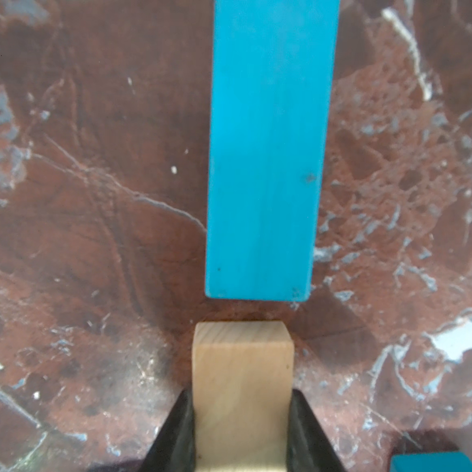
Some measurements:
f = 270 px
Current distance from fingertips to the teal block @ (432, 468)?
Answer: 3.0 in
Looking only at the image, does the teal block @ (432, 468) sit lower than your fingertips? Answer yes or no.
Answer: Yes
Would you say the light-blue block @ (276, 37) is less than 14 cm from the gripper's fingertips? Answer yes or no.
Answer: Yes
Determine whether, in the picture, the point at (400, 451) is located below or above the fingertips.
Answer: Below
